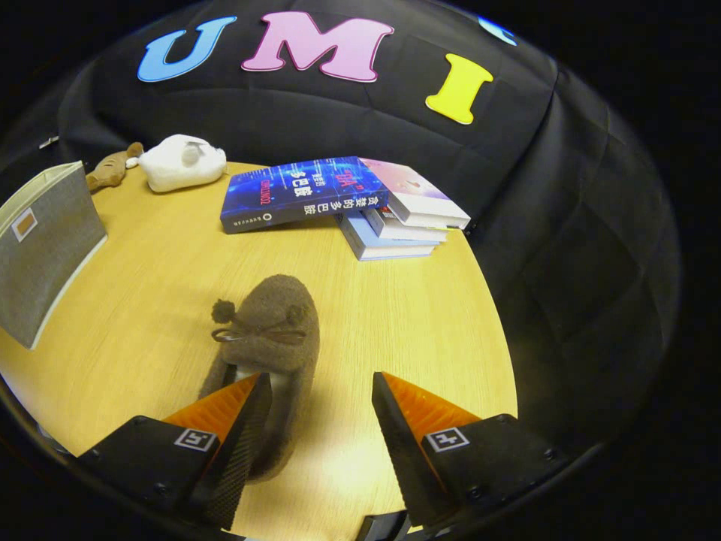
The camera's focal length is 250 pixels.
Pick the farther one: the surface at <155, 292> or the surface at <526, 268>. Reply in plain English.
The surface at <526, 268> is the farther one.

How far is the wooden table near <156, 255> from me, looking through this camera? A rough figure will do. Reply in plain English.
The depth is 28 centimeters.

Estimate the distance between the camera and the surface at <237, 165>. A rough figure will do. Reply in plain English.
Approximately 53 centimeters.

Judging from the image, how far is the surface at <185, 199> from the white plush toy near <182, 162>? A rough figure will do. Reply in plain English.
Somewhere around 9 centimeters.

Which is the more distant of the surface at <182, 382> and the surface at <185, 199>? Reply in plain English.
That would be the surface at <185, 199>.

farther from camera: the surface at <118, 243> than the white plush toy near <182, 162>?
No

